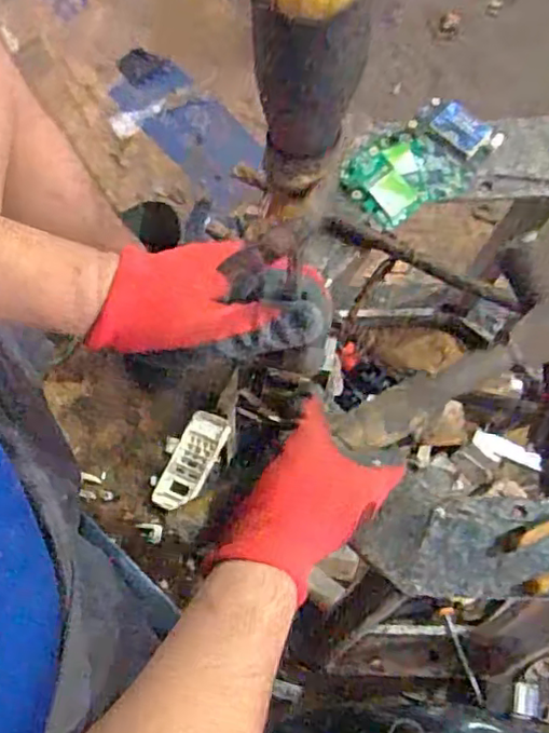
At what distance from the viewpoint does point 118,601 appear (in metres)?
0.422

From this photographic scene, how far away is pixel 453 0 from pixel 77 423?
87.3 cm

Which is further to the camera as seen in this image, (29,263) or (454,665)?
(454,665)

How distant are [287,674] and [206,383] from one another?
37.6 centimetres

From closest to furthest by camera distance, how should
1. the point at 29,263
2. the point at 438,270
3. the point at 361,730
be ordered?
the point at 29,263 → the point at 438,270 → the point at 361,730

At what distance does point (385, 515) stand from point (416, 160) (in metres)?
0.293

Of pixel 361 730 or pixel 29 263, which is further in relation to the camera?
pixel 361 730

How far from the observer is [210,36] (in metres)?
1.080

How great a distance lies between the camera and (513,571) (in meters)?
0.473

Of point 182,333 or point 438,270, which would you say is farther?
point 438,270

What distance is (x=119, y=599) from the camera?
42.4cm

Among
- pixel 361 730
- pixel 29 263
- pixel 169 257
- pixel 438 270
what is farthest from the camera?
pixel 361 730

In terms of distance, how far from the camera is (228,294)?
37.8 cm

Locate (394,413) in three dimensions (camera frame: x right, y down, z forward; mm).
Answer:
(71, 38, 449)

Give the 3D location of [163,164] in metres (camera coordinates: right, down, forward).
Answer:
(-0.179, -0.280, 1.028)

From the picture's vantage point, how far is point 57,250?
363mm

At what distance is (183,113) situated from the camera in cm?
104.0

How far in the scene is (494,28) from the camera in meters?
1.188

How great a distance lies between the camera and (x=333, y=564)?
0.798 m

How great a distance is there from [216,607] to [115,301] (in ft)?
0.587

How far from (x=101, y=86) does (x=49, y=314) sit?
80.6cm

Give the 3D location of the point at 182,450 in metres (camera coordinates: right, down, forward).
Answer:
(-0.124, 0.114, 0.821)

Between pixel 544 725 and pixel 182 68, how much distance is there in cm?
100.4
